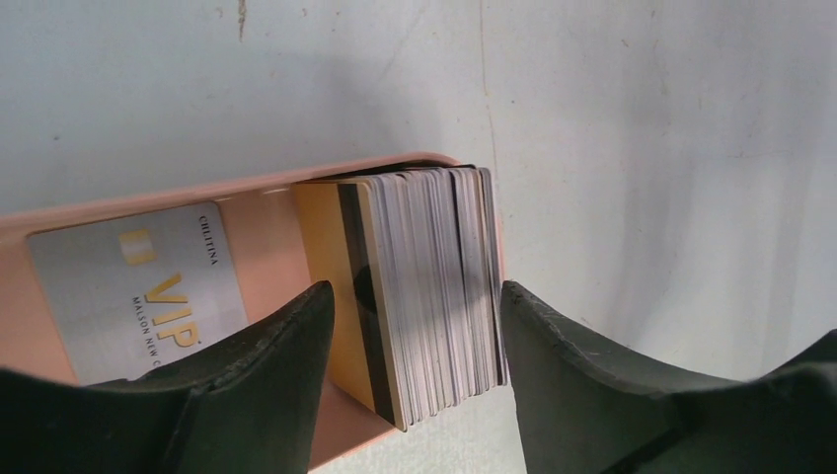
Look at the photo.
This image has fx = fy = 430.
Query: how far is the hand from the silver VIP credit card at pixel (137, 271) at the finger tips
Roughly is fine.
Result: 0.10 m
